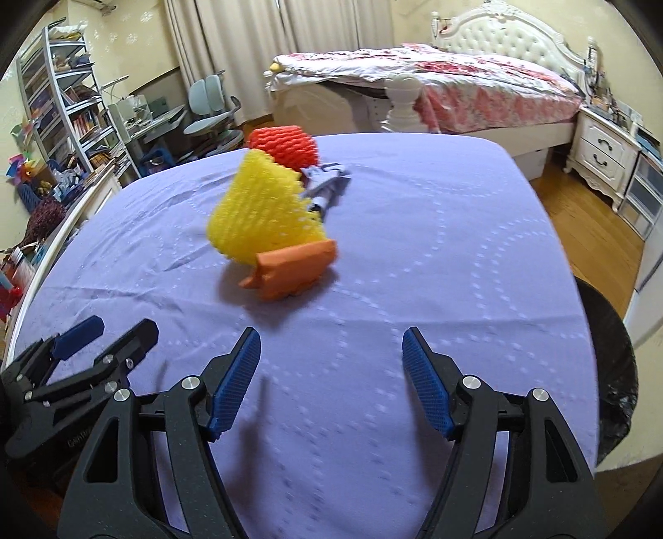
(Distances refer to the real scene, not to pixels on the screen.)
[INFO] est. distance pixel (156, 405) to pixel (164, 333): 10.8 cm
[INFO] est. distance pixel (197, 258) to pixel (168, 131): 200.8 cm
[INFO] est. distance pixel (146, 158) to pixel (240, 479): 216.2 cm
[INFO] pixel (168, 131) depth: 146.3 cm
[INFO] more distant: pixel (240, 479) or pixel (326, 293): pixel (326, 293)
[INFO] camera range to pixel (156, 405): 6.2 cm
